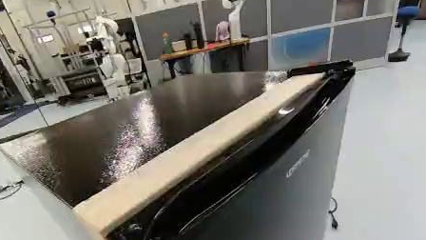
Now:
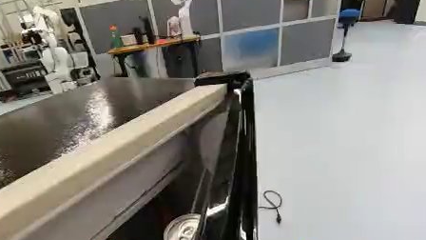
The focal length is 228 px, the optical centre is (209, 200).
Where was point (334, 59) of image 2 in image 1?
[390, 59]
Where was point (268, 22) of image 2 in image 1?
[319, 22]
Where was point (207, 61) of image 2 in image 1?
[254, 63]
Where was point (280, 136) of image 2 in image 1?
hidden
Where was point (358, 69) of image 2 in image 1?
[417, 68]
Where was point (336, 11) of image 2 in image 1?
[393, 9]
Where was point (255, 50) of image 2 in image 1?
[303, 52]
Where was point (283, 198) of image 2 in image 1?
[338, 203]
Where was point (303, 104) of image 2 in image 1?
[356, 106]
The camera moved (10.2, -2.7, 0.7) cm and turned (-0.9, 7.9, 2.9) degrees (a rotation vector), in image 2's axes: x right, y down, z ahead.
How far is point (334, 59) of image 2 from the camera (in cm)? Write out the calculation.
In image 1: (390, 59)
Lens distortion: small
Corrected for the turn = (390, 59) rotated by (0.9, -7.9, -2.9) degrees = (338, 59)
Parallax in x = 338 - 334 = 4 px, too small to triangulate
Depth by eye: about 378.7 cm
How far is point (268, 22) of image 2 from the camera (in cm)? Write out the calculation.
In image 1: (319, 22)
Lens distortion: small
Corrected for the turn = (319, 22) rotated by (0.9, -7.9, -2.9) degrees = (275, 21)
Parallax in x = 275 - 268 = 7 px, too small to triangulate
Depth by eye: about 318.4 cm
